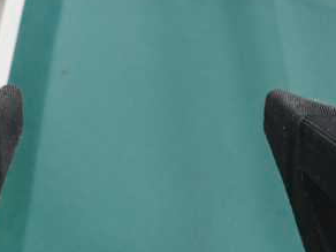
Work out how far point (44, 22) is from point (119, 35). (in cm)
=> 4.8 cm
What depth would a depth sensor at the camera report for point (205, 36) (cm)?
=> 44.7 cm
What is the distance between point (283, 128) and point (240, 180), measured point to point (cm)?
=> 22.3 cm
